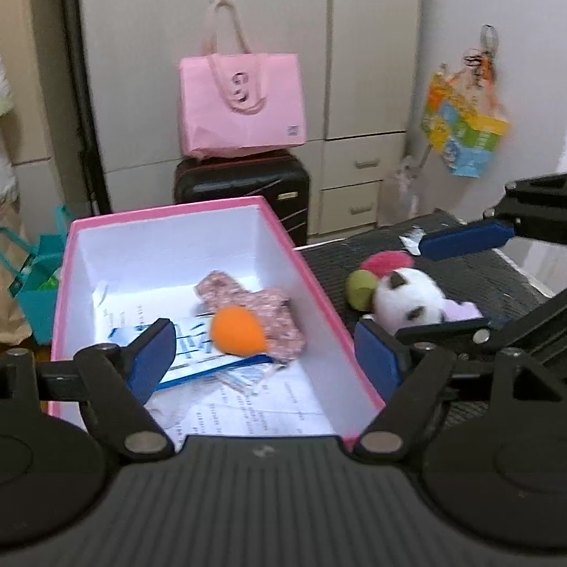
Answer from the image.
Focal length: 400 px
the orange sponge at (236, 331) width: 4 cm.
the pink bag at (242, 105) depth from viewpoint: 99 cm.
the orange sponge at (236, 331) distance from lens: 32 cm.
